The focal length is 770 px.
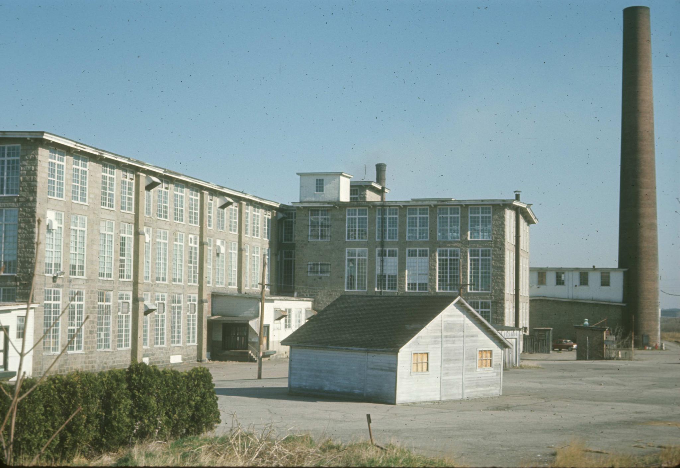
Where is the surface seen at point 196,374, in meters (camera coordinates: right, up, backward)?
(-3.91, -3.85, -21.11)

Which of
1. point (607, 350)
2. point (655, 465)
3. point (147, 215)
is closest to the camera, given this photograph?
point (655, 465)

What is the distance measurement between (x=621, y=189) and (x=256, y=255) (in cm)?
3367

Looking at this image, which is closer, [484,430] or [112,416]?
[112,416]

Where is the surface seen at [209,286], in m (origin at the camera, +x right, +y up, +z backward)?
(-9.00, -3.66, -53.34)

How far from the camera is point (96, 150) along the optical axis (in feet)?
136

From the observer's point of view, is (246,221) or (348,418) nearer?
(348,418)

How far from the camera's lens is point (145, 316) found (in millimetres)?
45875

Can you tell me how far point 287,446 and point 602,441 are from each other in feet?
32.4

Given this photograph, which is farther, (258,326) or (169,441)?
(258,326)

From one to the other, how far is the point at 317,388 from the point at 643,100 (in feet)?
159

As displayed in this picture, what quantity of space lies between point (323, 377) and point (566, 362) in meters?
29.2

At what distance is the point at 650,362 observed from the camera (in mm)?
55812

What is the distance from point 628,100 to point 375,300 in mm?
43537

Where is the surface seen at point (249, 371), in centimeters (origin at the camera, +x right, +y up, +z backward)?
(-534, -811, -4562)

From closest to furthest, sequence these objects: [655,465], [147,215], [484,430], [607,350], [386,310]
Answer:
[655,465] < [484,430] < [386,310] < [147,215] < [607,350]

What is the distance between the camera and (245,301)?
53.1 meters

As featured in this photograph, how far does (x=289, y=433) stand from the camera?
776 inches

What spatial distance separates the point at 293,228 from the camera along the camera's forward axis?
65.8m

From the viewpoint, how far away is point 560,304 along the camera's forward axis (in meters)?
75.4

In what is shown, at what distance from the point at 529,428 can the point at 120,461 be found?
41.7 feet

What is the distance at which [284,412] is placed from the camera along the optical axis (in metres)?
26.4

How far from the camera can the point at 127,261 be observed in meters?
44.8
